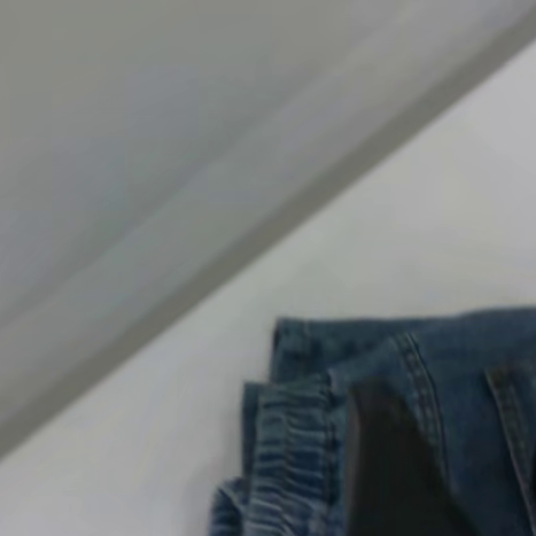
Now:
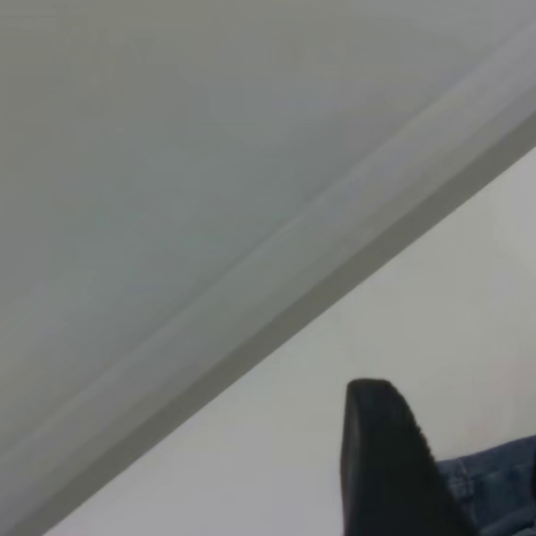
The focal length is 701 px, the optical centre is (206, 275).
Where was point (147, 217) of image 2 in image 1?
[34, 147]
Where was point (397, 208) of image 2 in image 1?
[319, 154]
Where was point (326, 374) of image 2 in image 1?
[237, 332]
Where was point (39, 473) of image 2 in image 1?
out of view
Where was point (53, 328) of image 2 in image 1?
out of view
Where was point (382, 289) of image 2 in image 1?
[300, 241]
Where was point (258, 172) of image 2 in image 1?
[168, 102]
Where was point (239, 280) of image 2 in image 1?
[145, 227]
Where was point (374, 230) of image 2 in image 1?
[294, 176]
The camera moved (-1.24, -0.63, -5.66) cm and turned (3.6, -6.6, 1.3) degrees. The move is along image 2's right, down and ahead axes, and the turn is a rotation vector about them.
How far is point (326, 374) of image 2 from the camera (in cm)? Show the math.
In image 1: (237, 332)
Lens distortion: small
Corrected for the turn = (237, 332) rotated by (-3.6, 6.6, -1.3) degrees = (321, 376)
Disparity in x = 321 - 326 = -5 px, too small to triangulate
Estimated depth ≈ 53.9 cm
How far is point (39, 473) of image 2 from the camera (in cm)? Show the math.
In image 1: out of view, so can't triangulate
Estimated depth ≈ 55.1 cm
